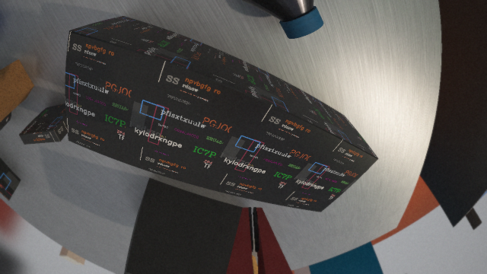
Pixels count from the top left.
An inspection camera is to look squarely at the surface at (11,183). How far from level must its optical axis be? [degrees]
~0°
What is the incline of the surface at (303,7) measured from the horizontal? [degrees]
~32°
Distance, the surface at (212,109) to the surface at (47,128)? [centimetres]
~17.2 centimetres
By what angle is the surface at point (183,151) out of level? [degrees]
~0°
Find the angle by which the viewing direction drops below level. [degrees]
~52°
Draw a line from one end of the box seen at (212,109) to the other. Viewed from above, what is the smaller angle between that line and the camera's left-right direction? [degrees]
~27°
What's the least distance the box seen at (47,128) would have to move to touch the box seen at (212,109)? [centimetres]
~3.5 centimetres
